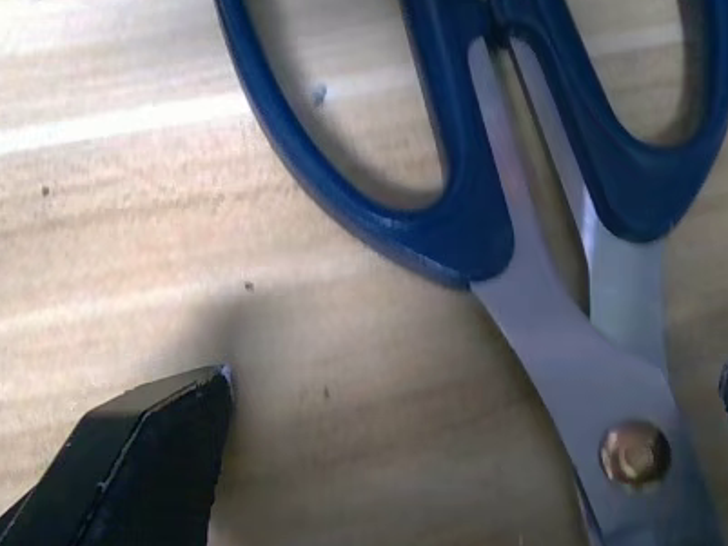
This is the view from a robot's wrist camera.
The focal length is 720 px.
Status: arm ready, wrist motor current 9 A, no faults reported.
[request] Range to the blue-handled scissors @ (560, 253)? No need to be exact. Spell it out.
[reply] eleven centimetres
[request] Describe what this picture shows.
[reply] A pair of scissors with blue handles lies on a light wood-grained surface, with a black gripper finger visible at the lower left.
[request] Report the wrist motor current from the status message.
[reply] The wrist motor current is 9 A.
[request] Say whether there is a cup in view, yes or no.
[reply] No, there isn't one.
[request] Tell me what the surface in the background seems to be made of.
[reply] It looks like light-coloured wood.
